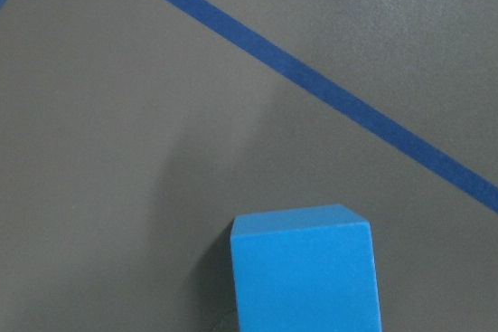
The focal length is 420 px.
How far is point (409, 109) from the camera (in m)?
0.196
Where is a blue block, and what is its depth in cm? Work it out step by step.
Position in the image: (305, 276)
Edge pixels: (236, 294), (375, 279)
Span in pixels = √((375 - 236)² + (294 - 279)²) = 140 px
True span ≈ 4.9 cm
Depth = focal length · true span / span in pixels = 420 · 4.9 / 140 = 14.7 cm
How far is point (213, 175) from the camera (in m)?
0.199
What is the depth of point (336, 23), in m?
0.197
